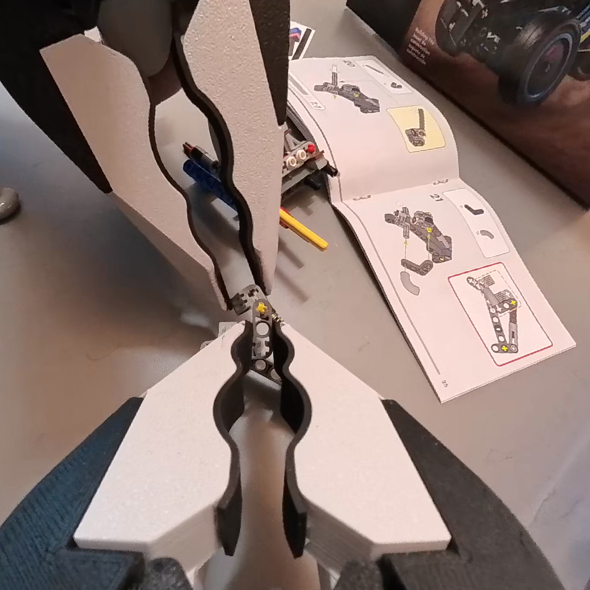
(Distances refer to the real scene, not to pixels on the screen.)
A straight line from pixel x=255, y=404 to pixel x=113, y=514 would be 118 mm long.
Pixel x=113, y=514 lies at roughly 59 mm from the camera.
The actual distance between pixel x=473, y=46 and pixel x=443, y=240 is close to 152 mm.
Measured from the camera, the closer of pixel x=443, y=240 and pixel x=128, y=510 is pixel x=128, y=510.
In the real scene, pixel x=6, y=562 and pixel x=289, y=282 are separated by 178 mm, point to point.
